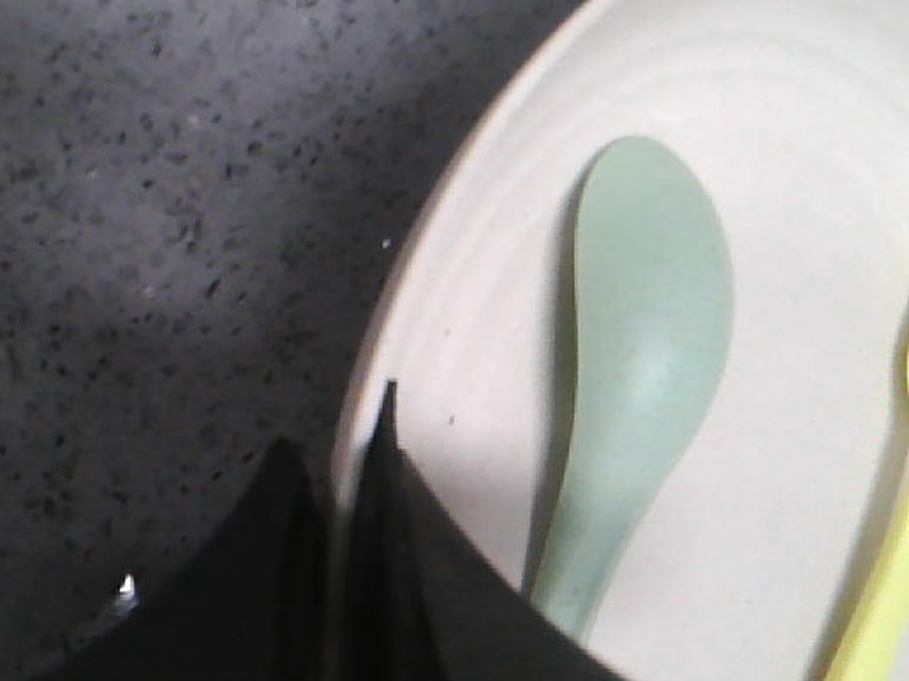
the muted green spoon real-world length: 86 millimeters
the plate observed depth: 184 millimeters
